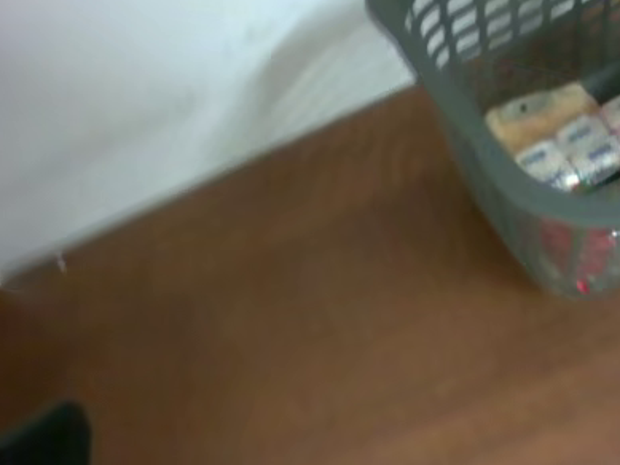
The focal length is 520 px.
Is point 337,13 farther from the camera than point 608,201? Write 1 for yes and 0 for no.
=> 1
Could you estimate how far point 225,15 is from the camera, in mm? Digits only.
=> 568
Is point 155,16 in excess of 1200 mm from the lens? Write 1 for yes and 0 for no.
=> 0
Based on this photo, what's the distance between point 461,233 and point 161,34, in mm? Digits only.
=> 389
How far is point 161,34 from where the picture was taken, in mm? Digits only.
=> 568
